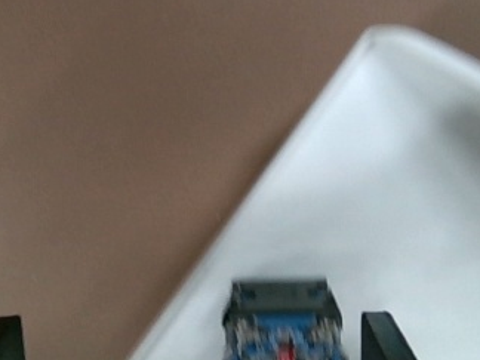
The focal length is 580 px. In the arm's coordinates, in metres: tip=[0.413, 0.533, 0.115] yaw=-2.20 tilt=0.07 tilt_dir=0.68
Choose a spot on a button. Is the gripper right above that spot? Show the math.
Button: at (283, 356)
Going straight down, the gripper lands at: (222, 216)
Gap right in the image ≈ 0.027 m
Gap up in the image ≈ -0.032 m
Image right, in the arm's axes = (cos(yaw), sin(yaw)) = (cos(-2.20), sin(-2.20)) = (-0.589, -0.808)
Image up, in the arm's axes = (-sin(yaw), cos(yaw)) = (0.808, -0.589)
Move = gap right × image right + gap up × image up = 0.027 × (-0.589, -0.808) + (-0.032) × (0.808, -0.589) = (-0.042, -0.003) m
Goal = tip + move = (0.413, 0.533) + (-0.042, -0.003) = (0.371, 0.530) m
Length of the move = √((-0.042)² + (-0.003)²) = 0.042 m
Lined up (within 0.02 m)? 0.042 ≥ 0.02, so no
